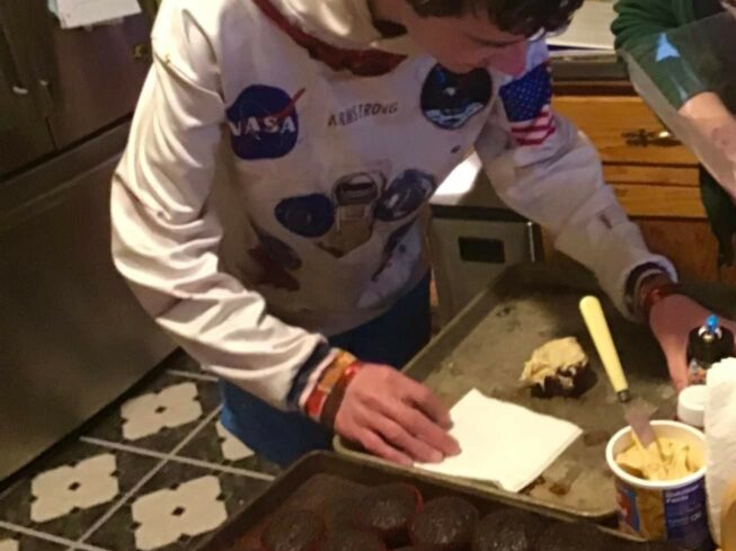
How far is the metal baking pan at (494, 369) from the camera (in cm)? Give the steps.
Opposite edges: (439, 330), (614, 518)
Real span ≈ 27.3 cm
Apparent span = √((614 - 439)² + (518 - 330)²) = 257 px
Focal length ≈ 1090 px
Distance from the camera = focal length · real span / apparent span = 1090 · 27.3 / 257 = 115.8 cm
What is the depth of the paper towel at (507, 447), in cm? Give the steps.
Opposite edges: (414, 466), (581, 430)
Real span ≈ 16.1 cm
Apparent span = √((581 - 414)² + (466 - 430)²) = 171 px
Distance from the camera = focal length · real span / apparent span = 1090 · 16.1 / 171 = 102.6 cm
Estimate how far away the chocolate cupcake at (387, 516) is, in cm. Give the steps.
Opposite edges: (355, 508), (419, 508)
Real span ≈ 5.3 cm
Apparent span = 419 - 355 = 64 px
Distance from the camera = focal length · real span / apparent span = 1090 · 5.3 / 64 = 90.3 cm
